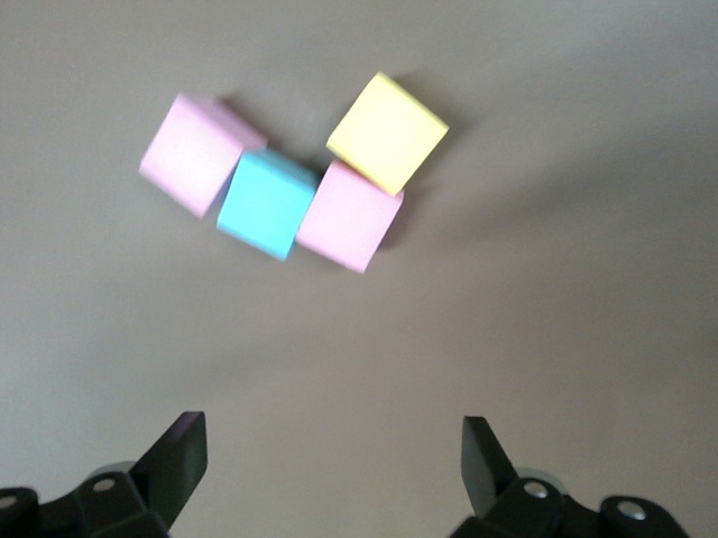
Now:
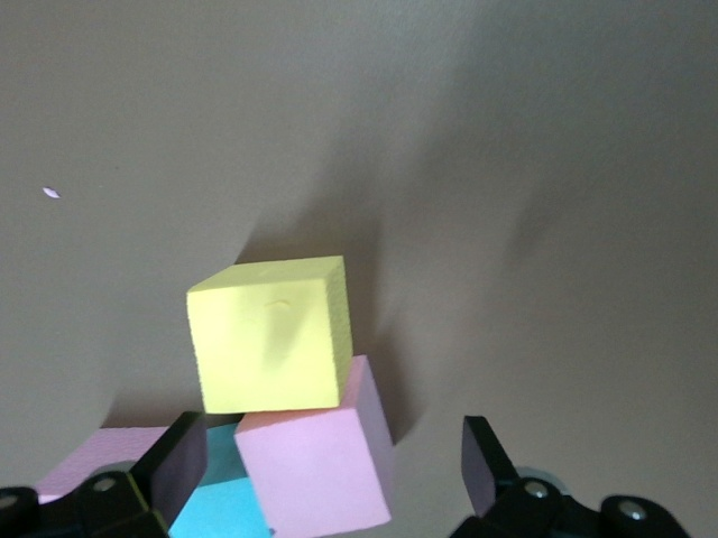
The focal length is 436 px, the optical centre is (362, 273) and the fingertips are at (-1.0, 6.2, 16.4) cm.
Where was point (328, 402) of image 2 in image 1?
[391, 190]
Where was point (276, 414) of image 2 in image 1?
[359, 174]
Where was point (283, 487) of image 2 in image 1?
[328, 210]
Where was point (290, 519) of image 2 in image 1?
[314, 229]
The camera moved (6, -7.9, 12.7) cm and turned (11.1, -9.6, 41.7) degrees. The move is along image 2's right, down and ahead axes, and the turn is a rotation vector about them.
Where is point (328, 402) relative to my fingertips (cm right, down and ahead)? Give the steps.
Same point in image 1: (391, 190)
Lens distortion: small
Without the rotation = (391, 190) rotated by (-11.1, 9.6, -41.7) degrees = (425, 244)
Shift in y = 244 − 402 = -158 px
Pixels from centre = 244 − 273 = -29 px
Depth = (focal length × move down − pixels from centre × move ahead) / shift = (436 × (-7.9) − (-29) × 12.7) / (-158) = (-3444.4 − (-368.3)) / (-158) = -3076.1 / (-158) = 19.5 cm
Right of the camera = (x − centre x) × depth / focal length = (328 − 362) × 19.5 / 436 = -1.5 cm
Down from the camera = (y − centre y) × depth / focal length = (402 − 273) × 19.5 / 436 = 5.8 cm
From the fingertips = (right, down, depth) − fingertips = (-1.5, 5.8, 19.5) − (-1.0, 6.2, 16.4) = (-0.5, -0.4, 3.1) cm
Between the fingers? no
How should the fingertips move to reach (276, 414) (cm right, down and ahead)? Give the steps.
Same point in image 1: (359, 174)
Lens distortion: small
Without the rotation = (359, 174) rotated by (-11.1, 9.6, -41.7) degrees = (391, 254)
Shift in y = 254 − 414 = -160 px
Pixels from centre = 254 − 273 = -19 px
Depth = (focal length × move down − pixels from centre × move ahead) / shift = (436 × (-7.9) − (-19) × 12.7) / (-160) = (-3444.4 − (-241.3)) / (-160) = -3203.1 / (-160) = 20.0 cm
Right of the camera = (x − centre x) × depth / focal length = (276 − 362) × 20.0 / 436 = -3.9 cm
Down from the camera = (y − centre y) × depth / focal length = (414 − 273) × 20.0 / 436 = 6.5 cm
From the fingertips = (right, down, depth) − fingertips = (-3.9, 6.5, 20.0) − (-1.0, 6.2, 16.4) = (-2.9, 0.3, 3.6) cm
Between the fingers? no
